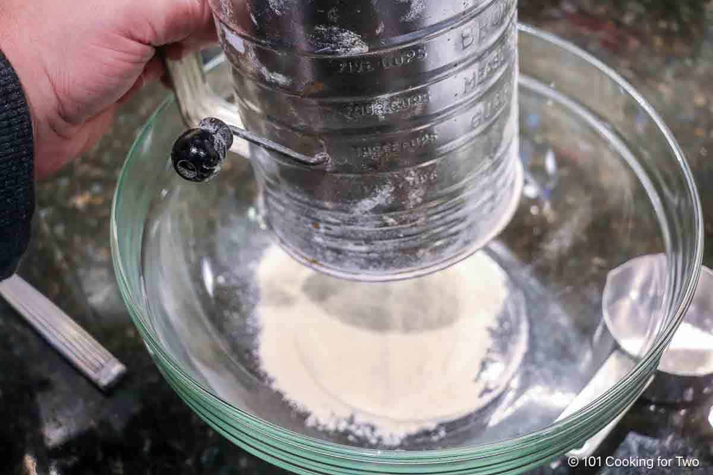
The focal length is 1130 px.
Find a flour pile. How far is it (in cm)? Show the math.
Location: (381, 345)
Opposite edges: (259, 340), (496, 351)
Span in the image = √((496 − 259)² + (351 − 340)²) = 237 px
Physical span ≈ 12.2 cm
Distance from the camera = focal length × physical span / span in the image = 1130 × 12.2 / 237 = 58.2 cm
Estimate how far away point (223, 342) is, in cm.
58.7
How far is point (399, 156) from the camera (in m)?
0.458
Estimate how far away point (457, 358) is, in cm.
57.1
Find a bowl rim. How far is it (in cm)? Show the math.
Location: (439, 454)
Opposite edges: (152, 356), (696, 283)
Span in the image = √((696 − 152)² + (356 − 283)²) = 549 px
Physical span ≈ 23.2 cm
Distance from the camera = focal length × physical span / span in the image = 1130 × 23.2 / 549 = 47.8 cm
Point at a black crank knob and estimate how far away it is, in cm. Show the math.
Location: (202, 150)
Opposite edges: (180, 175), (224, 123)
Span in the image = √((224 − 180)² + (175 − 123)²) = 68 px
Physical span ≈ 2.7 cm
Distance from the camera = focal length × physical span / span in the image = 1130 × 2.7 / 68 = 44.9 cm
